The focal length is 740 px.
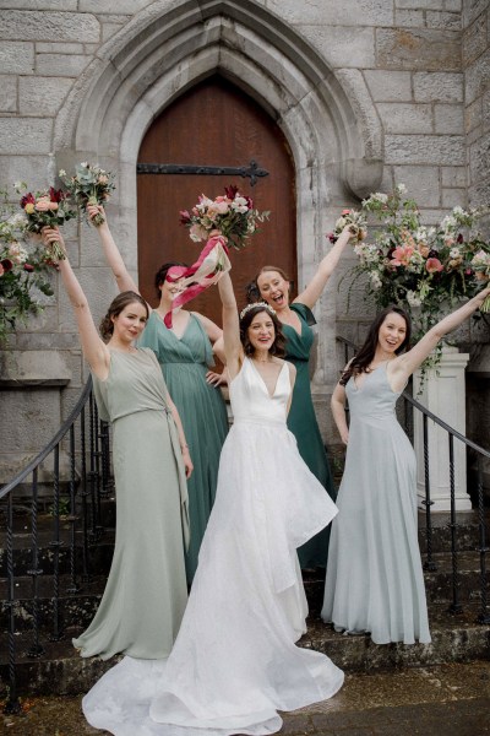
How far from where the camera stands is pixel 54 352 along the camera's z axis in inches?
213

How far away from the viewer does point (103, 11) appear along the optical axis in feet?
18.3

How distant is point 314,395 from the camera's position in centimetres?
580

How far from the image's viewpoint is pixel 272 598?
323 centimetres

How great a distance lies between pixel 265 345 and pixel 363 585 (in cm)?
126

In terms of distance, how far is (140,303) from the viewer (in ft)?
11.6

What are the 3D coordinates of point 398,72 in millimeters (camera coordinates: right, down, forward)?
(1221, -2339, 5910)

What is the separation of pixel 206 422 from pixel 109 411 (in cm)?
68

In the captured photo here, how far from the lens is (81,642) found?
3447mm

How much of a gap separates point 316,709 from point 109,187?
8.85 ft

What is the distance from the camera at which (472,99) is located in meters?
5.84

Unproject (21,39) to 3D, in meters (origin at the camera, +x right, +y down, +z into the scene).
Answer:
(-1.65, -2.42, 5.50)

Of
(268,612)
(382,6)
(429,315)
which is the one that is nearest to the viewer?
(268,612)

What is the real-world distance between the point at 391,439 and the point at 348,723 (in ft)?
4.32

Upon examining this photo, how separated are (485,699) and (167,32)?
16.2 feet

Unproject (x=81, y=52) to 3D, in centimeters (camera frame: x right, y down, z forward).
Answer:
(-122, -235, 554)

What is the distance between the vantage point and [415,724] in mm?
3047

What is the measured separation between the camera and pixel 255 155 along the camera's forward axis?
6117mm

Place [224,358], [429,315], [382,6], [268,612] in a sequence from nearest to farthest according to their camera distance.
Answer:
[268,612] → [224,358] → [429,315] → [382,6]

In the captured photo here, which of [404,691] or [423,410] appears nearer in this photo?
[404,691]

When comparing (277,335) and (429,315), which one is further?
(429,315)

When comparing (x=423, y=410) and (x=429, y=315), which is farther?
(x=429, y=315)

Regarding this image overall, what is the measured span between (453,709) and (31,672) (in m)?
1.85
